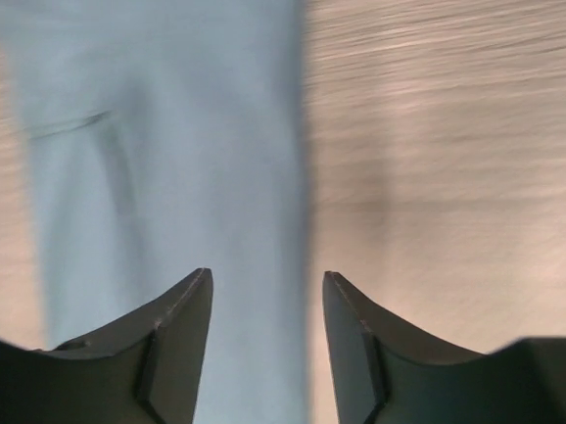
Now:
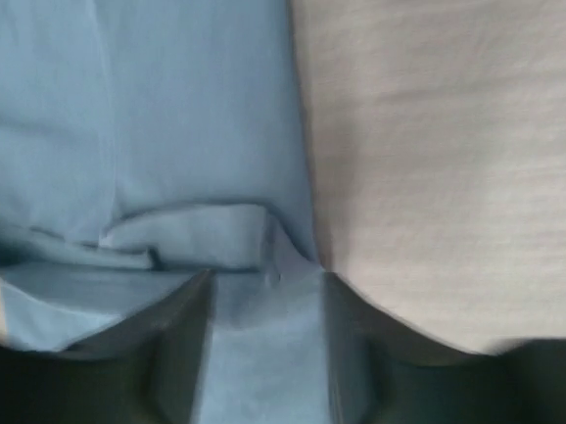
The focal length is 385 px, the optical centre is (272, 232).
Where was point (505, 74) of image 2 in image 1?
out of view
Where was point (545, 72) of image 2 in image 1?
out of view
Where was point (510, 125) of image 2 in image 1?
out of view
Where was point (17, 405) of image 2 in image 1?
on the gripper
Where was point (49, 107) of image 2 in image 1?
out of view
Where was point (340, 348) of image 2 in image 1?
on the gripper
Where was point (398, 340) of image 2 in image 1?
on the gripper
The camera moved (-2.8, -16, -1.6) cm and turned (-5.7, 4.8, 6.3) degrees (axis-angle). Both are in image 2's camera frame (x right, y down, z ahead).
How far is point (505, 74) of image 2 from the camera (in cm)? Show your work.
Same point in image 1: out of view, so can't triangulate
Estimated depth ≈ 15.7 cm
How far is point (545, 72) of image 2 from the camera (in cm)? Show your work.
Same point in image 1: out of view, so can't triangulate
Estimated depth ≈ 15.3 cm
